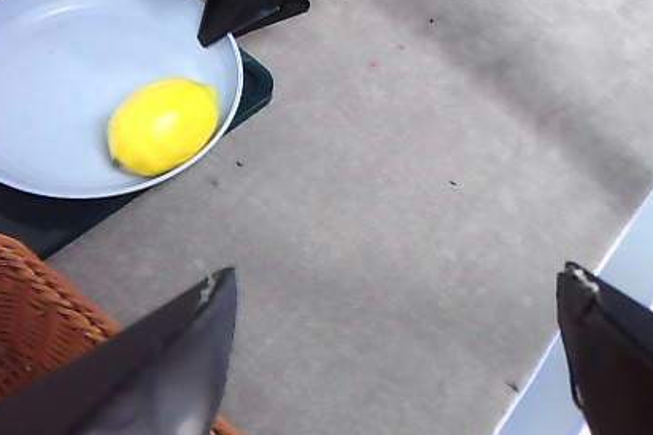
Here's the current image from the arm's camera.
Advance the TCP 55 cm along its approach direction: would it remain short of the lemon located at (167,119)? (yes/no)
no
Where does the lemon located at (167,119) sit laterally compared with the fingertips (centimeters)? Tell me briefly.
Approximately 15.5 cm left.
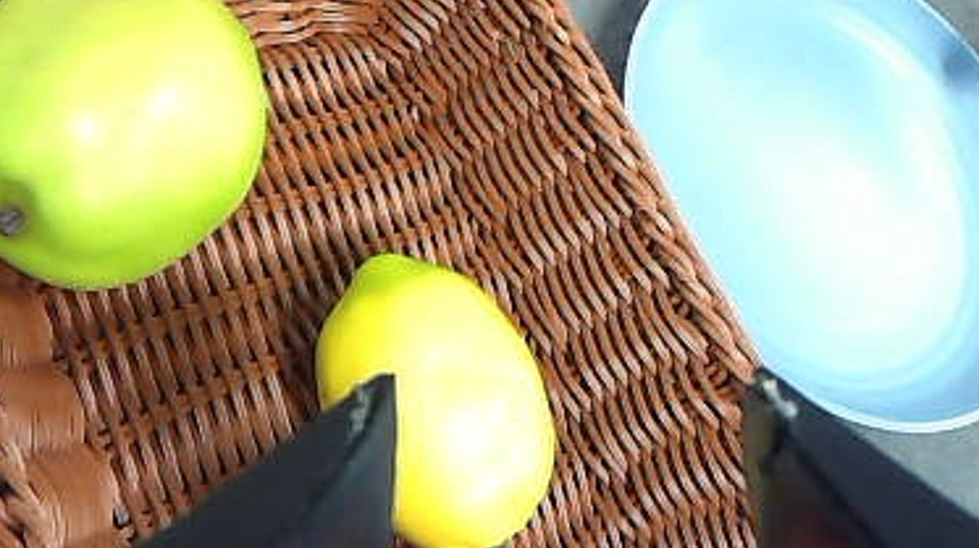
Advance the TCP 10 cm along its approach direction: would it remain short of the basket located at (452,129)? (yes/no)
yes
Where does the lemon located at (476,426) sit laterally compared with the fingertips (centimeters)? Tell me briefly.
Approximately 2.4 cm left.
